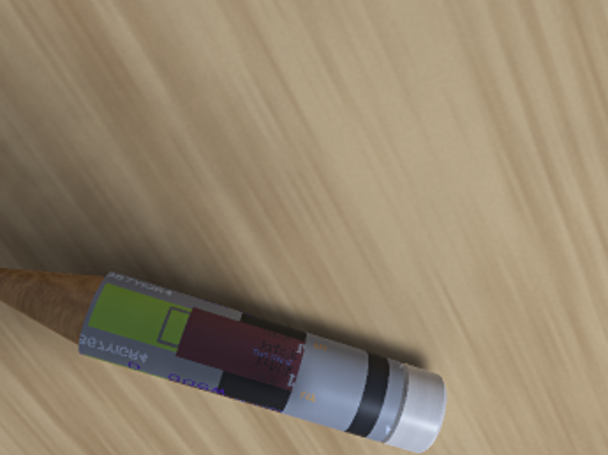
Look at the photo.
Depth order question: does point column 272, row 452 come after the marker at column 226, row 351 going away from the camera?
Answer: yes
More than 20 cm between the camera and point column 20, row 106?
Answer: no
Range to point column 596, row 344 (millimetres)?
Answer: 126
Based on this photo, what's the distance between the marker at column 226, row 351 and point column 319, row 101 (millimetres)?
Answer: 49
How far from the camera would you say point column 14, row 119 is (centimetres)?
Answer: 11.6
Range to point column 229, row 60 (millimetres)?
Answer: 110
